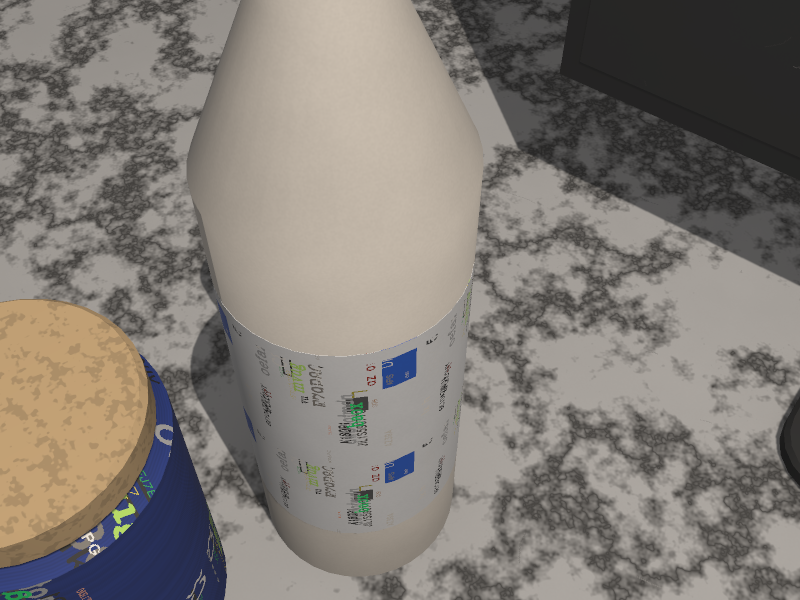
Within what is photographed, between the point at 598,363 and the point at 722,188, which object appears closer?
the point at 598,363

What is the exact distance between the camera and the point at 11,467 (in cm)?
24.7

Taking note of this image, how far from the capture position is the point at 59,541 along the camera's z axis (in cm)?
24.5

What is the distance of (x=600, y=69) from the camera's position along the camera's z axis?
0.415 meters

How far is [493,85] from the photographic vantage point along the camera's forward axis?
54.7 centimetres

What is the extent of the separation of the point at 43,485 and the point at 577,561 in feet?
0.696

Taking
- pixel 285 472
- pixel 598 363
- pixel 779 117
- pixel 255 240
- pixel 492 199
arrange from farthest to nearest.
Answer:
pixel 492 199, pixel 598 363, pixel 779 117, pixel 285 472, pixel 255 240

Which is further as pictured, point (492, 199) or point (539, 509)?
point (492, 199)

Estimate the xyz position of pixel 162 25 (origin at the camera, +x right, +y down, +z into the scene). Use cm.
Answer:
(-14.5, -16.8, 58.2)

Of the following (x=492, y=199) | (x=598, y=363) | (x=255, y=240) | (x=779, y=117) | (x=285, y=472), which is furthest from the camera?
(x=492, y=199)

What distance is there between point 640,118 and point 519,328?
16.5 centimetres

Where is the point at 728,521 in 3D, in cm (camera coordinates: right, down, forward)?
(13.2, 8.9, 38.2)

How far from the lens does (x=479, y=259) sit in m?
0.467

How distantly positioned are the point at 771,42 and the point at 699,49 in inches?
1.16

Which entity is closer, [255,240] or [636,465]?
[255,240]

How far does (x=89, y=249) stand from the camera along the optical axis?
0.471 m

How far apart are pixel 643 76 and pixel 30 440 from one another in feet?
0.931

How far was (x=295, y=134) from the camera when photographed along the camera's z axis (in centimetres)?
20.6

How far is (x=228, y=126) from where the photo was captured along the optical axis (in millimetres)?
215

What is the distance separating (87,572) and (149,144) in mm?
309

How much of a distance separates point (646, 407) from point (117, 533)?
243mm

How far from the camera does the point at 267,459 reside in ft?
1.045

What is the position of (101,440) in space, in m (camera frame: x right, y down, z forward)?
(-0.079, 0.037, 0.252)
